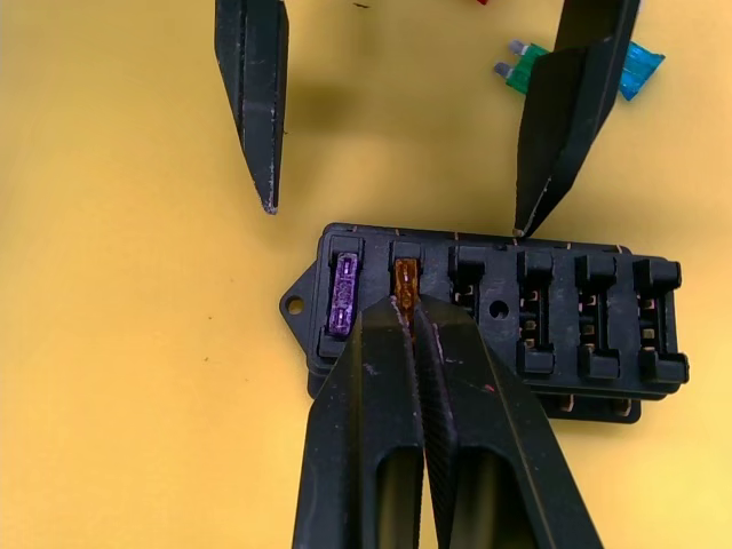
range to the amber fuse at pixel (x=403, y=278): 10.9 centimetres
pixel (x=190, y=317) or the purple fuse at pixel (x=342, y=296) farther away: pixel (x=190, y=317)
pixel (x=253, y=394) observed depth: 12.6 centimetres
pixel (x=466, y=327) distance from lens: 8.2 centimetres
